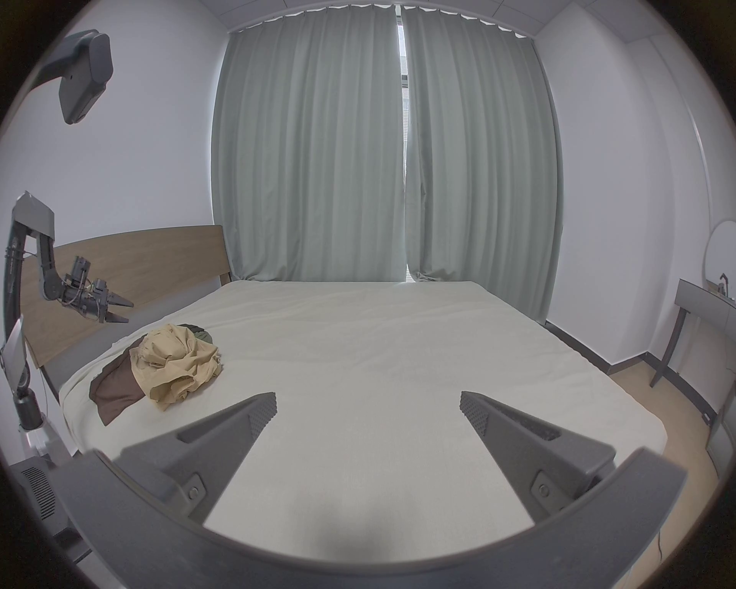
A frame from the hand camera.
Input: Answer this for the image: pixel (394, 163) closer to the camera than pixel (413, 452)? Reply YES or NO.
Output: NO
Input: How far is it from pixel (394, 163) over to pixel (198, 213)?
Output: Around 149.3 centimeters.
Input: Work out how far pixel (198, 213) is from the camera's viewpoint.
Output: 115.9 centimeters from the camera.
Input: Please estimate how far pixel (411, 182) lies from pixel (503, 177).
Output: Close to 70.8 centimeters.
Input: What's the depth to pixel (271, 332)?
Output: 72.0 centimeters from the camera.
